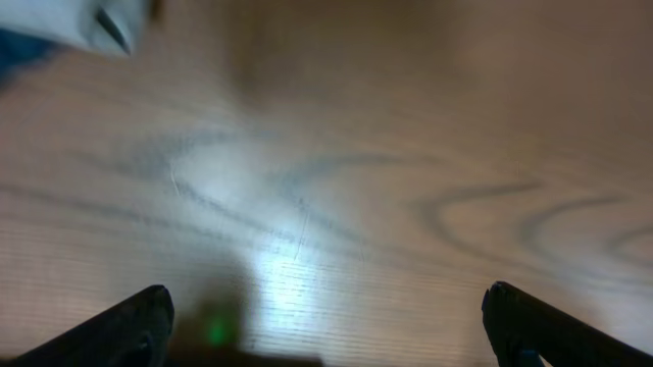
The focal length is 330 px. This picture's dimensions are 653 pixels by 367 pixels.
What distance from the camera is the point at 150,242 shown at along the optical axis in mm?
232

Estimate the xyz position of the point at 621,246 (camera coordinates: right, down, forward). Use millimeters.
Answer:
(270, 57, 303)

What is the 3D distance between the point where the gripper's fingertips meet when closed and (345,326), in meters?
0.206

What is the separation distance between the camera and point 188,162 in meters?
0.220

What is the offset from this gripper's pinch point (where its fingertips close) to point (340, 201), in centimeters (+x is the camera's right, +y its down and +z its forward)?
(0.9, -2.1, 15.0)

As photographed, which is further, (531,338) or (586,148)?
(586,148)

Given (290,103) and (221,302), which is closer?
(290,103)

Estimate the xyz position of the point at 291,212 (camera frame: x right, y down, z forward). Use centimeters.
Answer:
(-2.7, 2.0, 24.2)

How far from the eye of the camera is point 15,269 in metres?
0.224

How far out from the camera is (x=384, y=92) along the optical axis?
22.6 cm

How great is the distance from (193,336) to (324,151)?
0.181 m

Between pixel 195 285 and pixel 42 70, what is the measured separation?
16.7 centimetres

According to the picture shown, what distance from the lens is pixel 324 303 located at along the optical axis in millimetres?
271

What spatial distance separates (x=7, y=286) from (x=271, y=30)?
0.250 metres

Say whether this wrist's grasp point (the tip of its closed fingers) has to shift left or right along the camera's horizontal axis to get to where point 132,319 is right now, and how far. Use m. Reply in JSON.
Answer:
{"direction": "left", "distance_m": 0.045}

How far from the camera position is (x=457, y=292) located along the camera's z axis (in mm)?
290

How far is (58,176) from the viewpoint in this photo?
21.0 cm

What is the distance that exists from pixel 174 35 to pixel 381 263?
21.5cm

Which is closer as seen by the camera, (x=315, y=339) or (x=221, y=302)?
(x=221, y=302)

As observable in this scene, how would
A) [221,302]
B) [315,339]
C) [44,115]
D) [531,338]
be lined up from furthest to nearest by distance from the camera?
[315,339]
[221,302]
[44,115]
[531,338]

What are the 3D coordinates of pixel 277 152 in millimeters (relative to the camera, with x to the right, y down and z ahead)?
(-35, -22, 227)

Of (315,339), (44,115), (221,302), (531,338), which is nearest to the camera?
(531,338)

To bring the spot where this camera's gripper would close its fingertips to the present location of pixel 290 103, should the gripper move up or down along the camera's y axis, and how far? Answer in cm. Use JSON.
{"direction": "up", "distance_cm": 8.7}

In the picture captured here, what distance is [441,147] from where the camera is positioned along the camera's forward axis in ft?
0.803

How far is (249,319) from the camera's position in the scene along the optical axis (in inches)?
10.41

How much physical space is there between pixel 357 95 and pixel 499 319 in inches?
6.65

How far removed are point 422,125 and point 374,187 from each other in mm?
56
